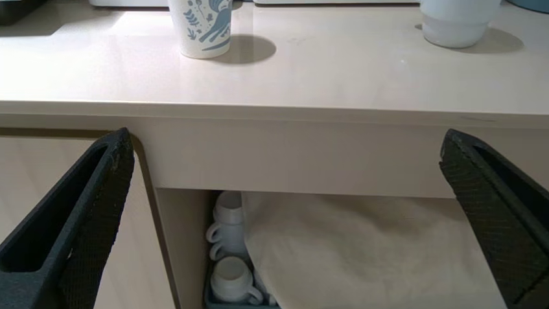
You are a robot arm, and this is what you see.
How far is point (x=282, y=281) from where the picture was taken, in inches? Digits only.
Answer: 26.1
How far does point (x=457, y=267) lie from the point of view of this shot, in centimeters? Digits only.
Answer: 63.7
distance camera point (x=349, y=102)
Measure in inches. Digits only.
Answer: 14.2
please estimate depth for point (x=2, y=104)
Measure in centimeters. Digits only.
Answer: 35.9
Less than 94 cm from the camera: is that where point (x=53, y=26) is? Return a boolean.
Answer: true
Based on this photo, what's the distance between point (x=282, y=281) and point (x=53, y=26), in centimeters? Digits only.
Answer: 48.2
